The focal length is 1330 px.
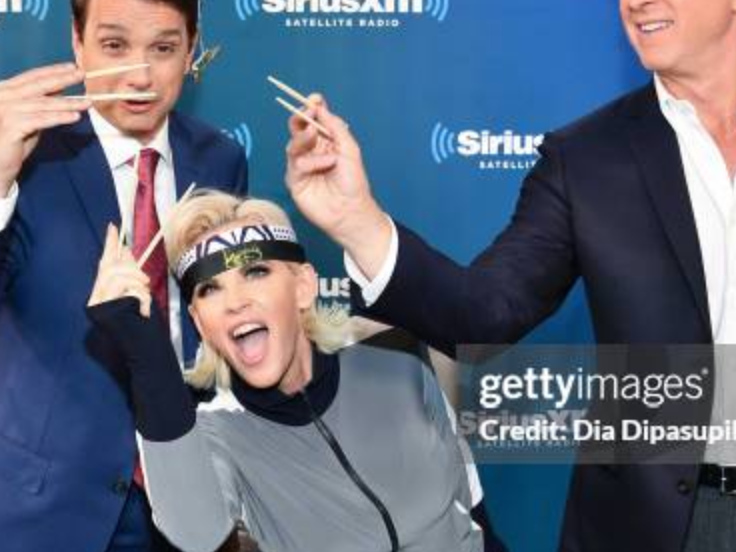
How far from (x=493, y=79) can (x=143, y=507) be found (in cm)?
177

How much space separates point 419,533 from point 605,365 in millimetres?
418

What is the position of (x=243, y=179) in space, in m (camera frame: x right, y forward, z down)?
(-0.24, 2.57, -0.19)

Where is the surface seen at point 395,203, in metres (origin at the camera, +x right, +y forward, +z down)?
(0.07, 3.66, -0.20)

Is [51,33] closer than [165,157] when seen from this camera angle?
No

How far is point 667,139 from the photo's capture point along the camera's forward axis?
6.89 feet

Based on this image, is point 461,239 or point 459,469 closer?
point 459,469

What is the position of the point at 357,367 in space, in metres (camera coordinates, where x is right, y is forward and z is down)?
(-0.02, 2.35, 0.16)

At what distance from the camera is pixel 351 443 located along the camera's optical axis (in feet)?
7.41

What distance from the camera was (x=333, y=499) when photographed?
2.22 metres

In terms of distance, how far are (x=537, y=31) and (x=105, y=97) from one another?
170 cm

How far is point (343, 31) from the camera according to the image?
3.58m

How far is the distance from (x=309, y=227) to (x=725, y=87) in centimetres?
166

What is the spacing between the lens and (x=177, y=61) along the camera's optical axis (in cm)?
237

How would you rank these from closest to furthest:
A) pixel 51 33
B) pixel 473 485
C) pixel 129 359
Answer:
pixel 129 359, pixel 473 485, pixel 51 33

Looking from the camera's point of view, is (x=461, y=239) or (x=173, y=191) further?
(x=461, y=239)

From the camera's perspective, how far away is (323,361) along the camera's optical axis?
91.6 inches

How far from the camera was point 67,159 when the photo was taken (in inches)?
90.1

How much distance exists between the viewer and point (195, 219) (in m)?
2.29

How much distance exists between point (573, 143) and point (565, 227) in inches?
5.5

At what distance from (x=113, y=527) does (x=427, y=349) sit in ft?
2.15

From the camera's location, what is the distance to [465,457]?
2410 mm

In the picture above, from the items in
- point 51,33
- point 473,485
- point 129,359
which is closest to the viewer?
point 129,359
